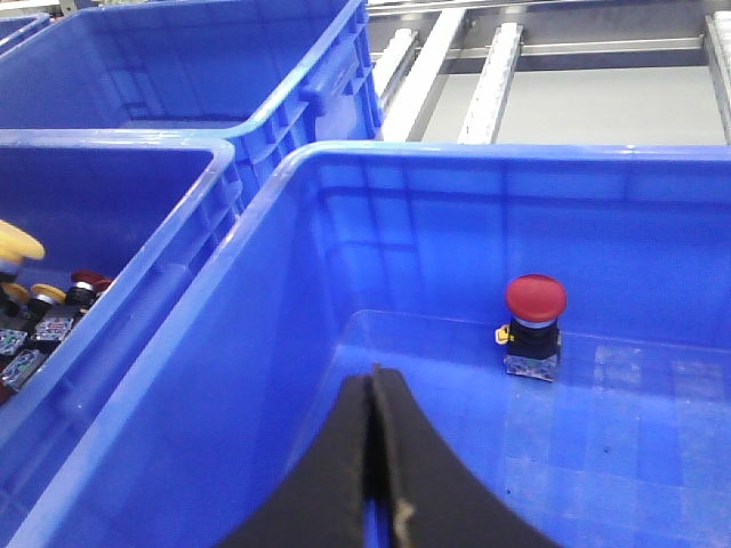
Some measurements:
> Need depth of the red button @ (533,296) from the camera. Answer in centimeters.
34.5cm
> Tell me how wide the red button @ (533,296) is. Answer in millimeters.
35mm
